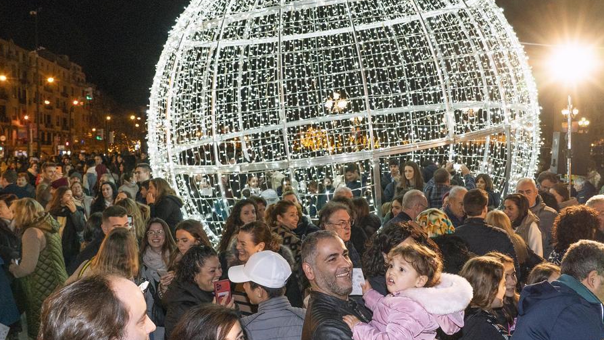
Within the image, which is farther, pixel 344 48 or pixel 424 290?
pixel 344 48

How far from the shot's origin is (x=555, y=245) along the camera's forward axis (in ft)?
18.1

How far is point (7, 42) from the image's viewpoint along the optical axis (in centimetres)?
7233

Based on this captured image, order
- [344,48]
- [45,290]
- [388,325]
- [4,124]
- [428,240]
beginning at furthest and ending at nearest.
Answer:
[4,124] > [344,48] > [45,290] > [428,240] > [388,325]

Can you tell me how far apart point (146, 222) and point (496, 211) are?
434 cm

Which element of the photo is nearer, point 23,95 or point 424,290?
point 424,290

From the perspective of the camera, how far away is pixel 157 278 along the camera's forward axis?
6336 mm

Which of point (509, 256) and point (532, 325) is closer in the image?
point (532, 325)

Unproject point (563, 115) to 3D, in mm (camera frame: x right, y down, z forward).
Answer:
(17818, -3689, 44222)

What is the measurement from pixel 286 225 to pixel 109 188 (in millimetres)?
4366

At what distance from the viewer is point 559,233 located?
5475mm

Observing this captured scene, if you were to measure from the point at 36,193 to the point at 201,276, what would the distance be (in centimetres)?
803

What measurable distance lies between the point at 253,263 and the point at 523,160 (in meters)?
6.38

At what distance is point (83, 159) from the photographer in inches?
1209

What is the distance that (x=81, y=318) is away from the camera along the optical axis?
2.20 metres

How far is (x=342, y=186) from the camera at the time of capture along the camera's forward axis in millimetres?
8080

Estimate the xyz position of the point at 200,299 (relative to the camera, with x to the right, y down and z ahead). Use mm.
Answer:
(-724, 924, 4679)

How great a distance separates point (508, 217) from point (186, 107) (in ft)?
14.8

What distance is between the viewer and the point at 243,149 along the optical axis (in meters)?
8.90

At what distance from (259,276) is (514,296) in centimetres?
204

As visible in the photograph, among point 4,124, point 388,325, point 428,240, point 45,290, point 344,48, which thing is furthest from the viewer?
point 4,124

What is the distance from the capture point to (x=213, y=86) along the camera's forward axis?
8.66 metres

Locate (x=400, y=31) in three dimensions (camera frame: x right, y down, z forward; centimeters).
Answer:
(133, -186, 872)
